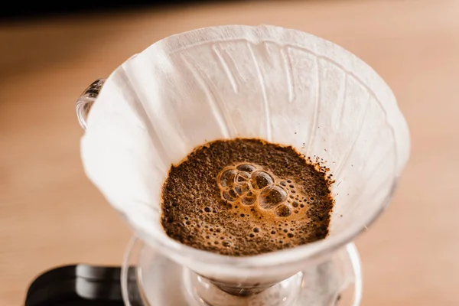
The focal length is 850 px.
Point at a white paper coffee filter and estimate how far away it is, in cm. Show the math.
Position in the image: (244, 108)
Endpoints: (88, 122), (405, 124)
Size in pixels = sqrt((405 - 88)**2 + (124 - 122)**2) = 317 px
Real size ~ 11.6 cm
Depth = focal length * real size / size in pixels = 850 * 11.6 / 317 = 31.1 cm
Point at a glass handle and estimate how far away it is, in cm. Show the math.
Position in the image: (88, 101)
Endpoints: (79, 124), (98, 79)
Size in pixels = sqrt((98 - 79)**2 + (124 - 79)**2) = 49 px
Real size ~ 1.7 cm
Depth = focal length * real size / size in pixels = 850 * 1.7 / 49 = 29.5 cm
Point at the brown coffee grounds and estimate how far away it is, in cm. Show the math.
Position in the image: (245, 198)
Endpoints: (163, 198), (333, 200)
Size in pixels = sqrt((333 - 163)**2 + (200 - 198)**2) = 170 px
Real size ~ 6.2 cm
Depth = focal length * real size / size in pixels = 850 * 6.2 / 170 = 31.0 cm
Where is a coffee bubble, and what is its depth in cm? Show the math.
Position in the image: (271, 196)
Endpoints: (259, 203), (284, 190)
Size in pixels = sqrt((284 - 259)**2 + (203 - 190)**2) = 28 px
Real size ~ 1.0 cm
Depth = focal length * real size / size in pixels = 850 * 1.0 / 28 = 30.4 cm
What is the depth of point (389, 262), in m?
0.34
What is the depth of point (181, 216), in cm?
30.0
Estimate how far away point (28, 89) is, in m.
0.41
